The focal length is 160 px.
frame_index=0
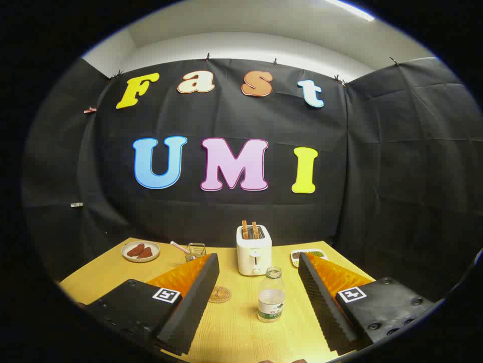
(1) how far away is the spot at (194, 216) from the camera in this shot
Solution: 80.9 cm
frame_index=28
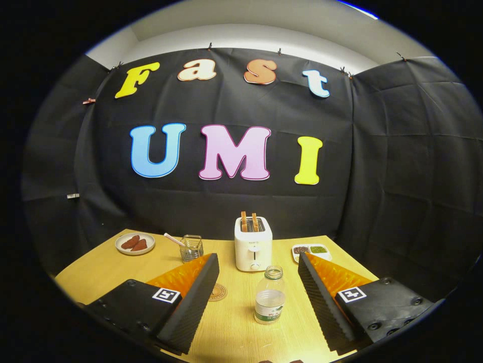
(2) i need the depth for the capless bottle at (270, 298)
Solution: 20.2 cm
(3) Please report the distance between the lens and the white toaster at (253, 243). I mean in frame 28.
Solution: 45.5 cm
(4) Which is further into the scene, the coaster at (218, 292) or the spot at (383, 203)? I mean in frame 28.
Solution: the spot at (383, 203)
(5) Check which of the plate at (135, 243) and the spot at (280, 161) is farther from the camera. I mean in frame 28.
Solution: the spot at (280, 161)
